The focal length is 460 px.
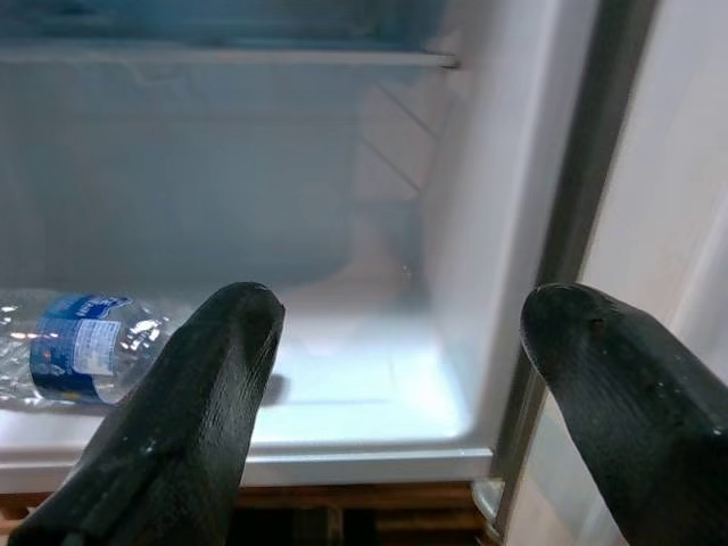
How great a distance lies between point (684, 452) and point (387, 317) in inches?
11.25

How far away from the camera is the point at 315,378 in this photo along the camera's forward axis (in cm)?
28.4

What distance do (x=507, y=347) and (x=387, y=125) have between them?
20.1 cm

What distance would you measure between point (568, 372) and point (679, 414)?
2.4 cm

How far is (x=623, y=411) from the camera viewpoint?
69 mm

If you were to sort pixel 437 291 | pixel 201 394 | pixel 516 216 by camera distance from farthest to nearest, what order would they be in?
pixel 437 291
pixel 516 216
pixel 201 394

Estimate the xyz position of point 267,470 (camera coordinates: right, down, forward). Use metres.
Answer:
(-0.050, 0.104, 0.234)

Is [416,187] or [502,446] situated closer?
[502,446]

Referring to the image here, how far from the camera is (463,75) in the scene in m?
0.258

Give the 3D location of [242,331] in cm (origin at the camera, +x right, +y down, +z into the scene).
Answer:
(-2.1, 1.1, 8.0)

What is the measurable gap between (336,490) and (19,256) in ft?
0.988

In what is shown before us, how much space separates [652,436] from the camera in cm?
6.5

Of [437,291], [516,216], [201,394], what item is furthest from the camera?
[437,291]

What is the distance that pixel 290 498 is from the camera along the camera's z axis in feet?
0.809

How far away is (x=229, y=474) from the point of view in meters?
0.072

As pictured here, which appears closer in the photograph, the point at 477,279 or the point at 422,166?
the point at 477,279

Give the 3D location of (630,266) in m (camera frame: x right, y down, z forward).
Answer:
(0.082, 0.000, 0.141)

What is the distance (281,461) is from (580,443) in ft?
0.606

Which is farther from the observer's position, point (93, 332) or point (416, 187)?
point (416, 187)

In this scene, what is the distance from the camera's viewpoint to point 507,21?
19.6cm

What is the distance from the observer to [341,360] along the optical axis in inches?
11.80

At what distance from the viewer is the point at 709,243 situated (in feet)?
0.352

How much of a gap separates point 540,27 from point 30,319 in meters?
0.272
